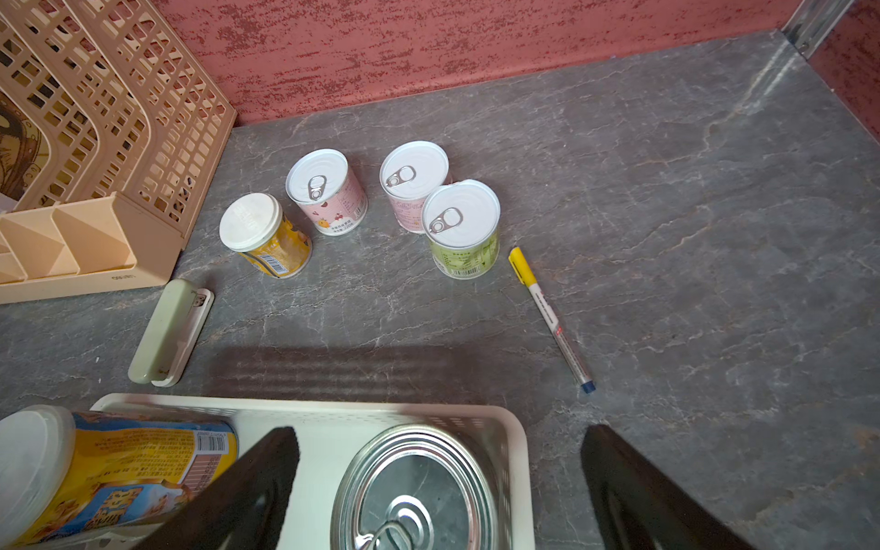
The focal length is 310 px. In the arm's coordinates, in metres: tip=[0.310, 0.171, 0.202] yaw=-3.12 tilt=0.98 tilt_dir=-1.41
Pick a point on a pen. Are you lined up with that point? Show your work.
Pen: at (518, 260)
Spot straight below the gripper: (466, 449)
Gap right in the picture: about 0.048 m
Gap up in the picture: about 0.161 m
Picture right, in the arm's axes = (cos(yaw), sin(yaw)) = (cos(-3.12), sin(-3.12)) = (-1.000, -0.022)
Picture up, in the arm's axes = (-sin(yaw), cos(yaw)) = (0.022, -1.000)
Move = gap right * picture right + gap up * picture up = 0.048 * (-1.000, -0.022) + 0.161 * (0.022, -1.000) = (-0.044, -0.162) m
Target = tip + move = (0.310, 0.171) + (-0.044, -0.162) = (0.266, 0.009) m
Distance to move = sqrt((-0.044)^2 + (-0.162)^2) = 0.168 m
Lined up (within 0.02 m)? 0.168 >= 0.02, so no
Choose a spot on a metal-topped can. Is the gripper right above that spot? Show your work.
Metal-topped can: at (462, 209)
Spot straight below the gripper: (466, 449)
Gap right in the picture: about -0.001 m
Gap up in the picture: about 0.189 m
Picture right, in the arm's axes = (cos(yaw), sin(yaw)) = (cos(-3.12), sin(-3.12)) = (-1.000, -0.022)
Picture up, in the arm's axes = (-sin(yaw), cos(yaw)) = (0.022, -1.000)
Move = gap right * picture right + gap up * picture up = -0.001 * (-1.000, -0.022) + 0.189 * (0.022, -1.000) = (0.005, -0.189) m
Target = tip + move = (0.310, 0.171) + (0.005, -0.189) = (0.315, -0.018) m
Distance to move = sqrt(0.005^2 + (-0.189)^2) = 0.189 m
Lined up (within 0.02 m)? 0.189 >= 0.02, so no
